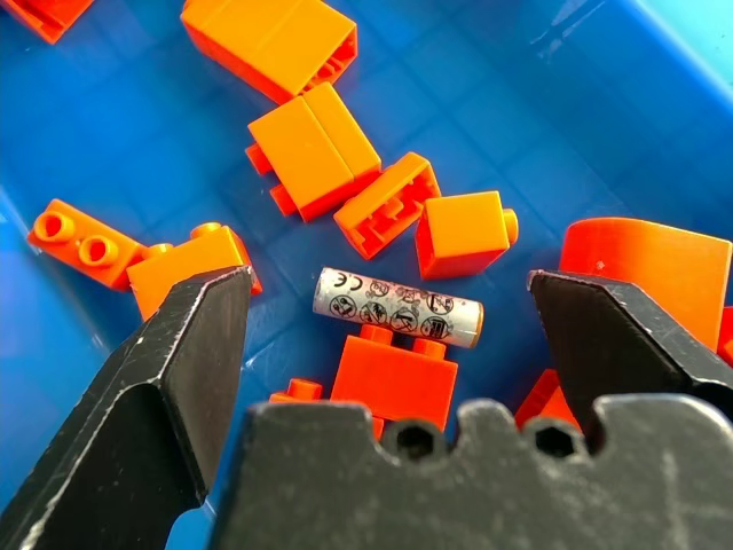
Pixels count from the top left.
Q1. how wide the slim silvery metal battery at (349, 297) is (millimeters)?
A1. roughly 13 mm

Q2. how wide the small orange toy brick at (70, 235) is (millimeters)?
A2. roughly 15 mm

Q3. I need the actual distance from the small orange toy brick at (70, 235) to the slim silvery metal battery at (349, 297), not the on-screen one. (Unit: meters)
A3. My estimate is 0.085 m.

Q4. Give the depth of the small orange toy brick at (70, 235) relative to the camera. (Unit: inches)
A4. The depth is 5.2 in.

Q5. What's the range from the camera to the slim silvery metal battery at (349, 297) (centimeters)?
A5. Approximately 12.6 cm.

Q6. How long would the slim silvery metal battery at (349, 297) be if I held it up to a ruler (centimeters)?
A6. I'd guess 4.7 cm.

